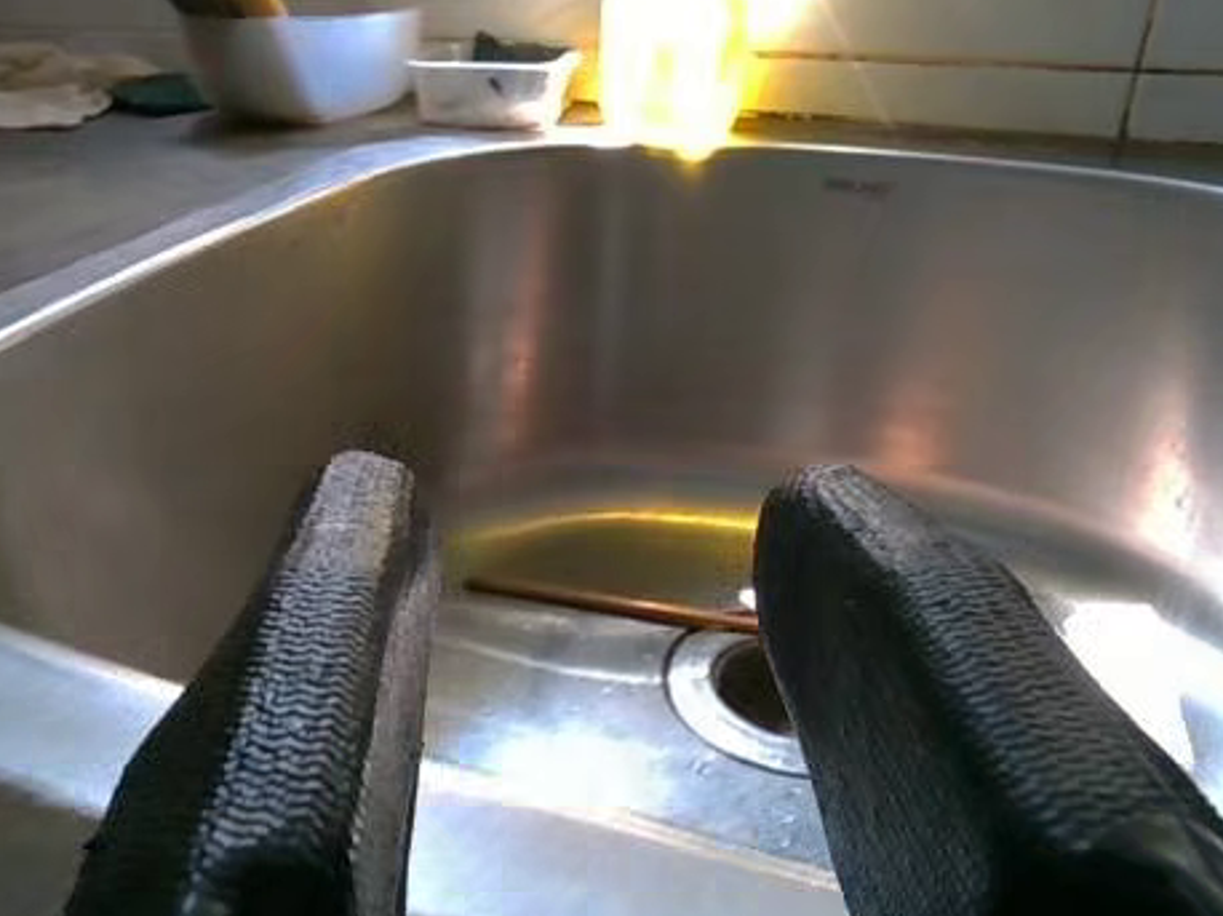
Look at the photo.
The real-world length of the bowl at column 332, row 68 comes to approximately 10.5 centimeters.
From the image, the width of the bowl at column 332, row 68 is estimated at 5.2 centimeters.
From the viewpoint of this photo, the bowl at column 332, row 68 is 53.5 centimeters away.
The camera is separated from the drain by 46.5 centimeters.
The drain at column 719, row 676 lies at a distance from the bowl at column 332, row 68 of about 34.1 centimeters.
